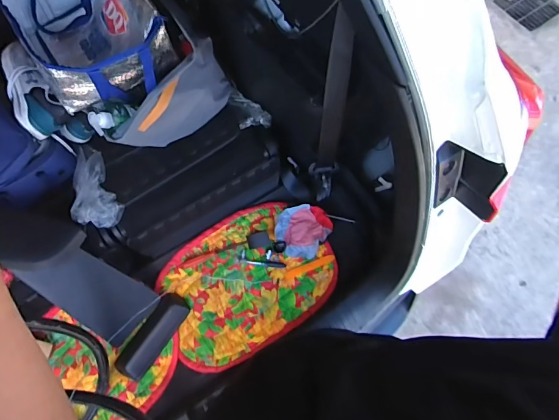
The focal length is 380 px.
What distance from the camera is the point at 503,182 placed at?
60.2 cm

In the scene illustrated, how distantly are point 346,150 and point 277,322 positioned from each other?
1.737 ft

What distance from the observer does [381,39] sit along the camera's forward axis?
479 mm

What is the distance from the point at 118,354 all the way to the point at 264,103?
788 mm

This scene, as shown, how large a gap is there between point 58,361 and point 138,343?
0.214 m

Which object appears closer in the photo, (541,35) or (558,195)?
(558,195)

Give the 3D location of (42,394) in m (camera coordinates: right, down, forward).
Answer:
(-0.119, 0.093, 0.190)

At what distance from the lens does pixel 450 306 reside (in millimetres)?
1809

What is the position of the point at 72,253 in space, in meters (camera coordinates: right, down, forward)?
(-0.447, 0.094, 0.812)

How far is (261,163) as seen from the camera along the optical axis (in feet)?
3.412

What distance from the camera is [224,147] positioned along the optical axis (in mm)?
1006

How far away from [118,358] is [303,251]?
0.572 meters

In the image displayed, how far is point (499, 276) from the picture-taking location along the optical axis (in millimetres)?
1915

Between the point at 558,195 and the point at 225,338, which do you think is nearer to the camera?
the point at 225,338

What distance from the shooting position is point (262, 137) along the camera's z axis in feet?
3.431

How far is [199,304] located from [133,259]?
23.0 cm

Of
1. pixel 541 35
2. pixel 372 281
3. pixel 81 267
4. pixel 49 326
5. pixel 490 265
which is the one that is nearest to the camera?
pixel 49 326

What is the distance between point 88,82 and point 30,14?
0.965 feet

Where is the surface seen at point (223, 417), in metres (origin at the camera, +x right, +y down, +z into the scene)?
(-0.055, 0.201, 0.364)

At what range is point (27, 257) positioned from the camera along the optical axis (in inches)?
29.51

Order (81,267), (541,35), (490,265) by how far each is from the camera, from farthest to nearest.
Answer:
1. (541,35)
2. (490,265)
3. (81,267)

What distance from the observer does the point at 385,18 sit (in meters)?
0.467

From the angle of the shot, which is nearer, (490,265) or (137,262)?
(137,262)
